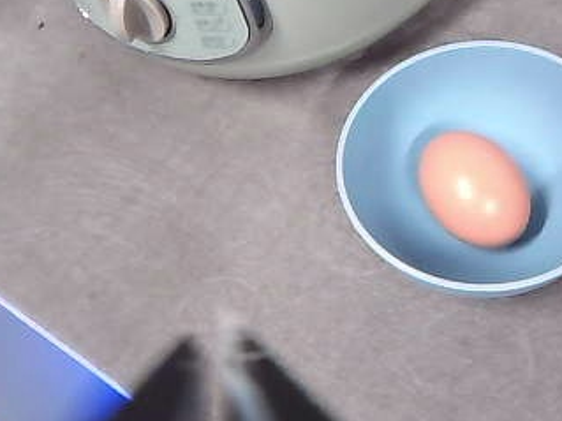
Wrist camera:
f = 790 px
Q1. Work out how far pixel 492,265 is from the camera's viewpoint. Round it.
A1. Around 36cm

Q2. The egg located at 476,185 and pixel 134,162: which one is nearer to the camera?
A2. The egg located at 476,185

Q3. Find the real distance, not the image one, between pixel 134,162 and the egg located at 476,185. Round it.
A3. Around 19cm

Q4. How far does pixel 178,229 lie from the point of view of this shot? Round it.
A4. Around 42cm

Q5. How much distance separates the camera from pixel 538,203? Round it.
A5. Around 38cm

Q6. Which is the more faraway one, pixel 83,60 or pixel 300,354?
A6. Pixel 83,60

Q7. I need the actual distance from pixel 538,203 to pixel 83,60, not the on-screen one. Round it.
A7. Around 28cm

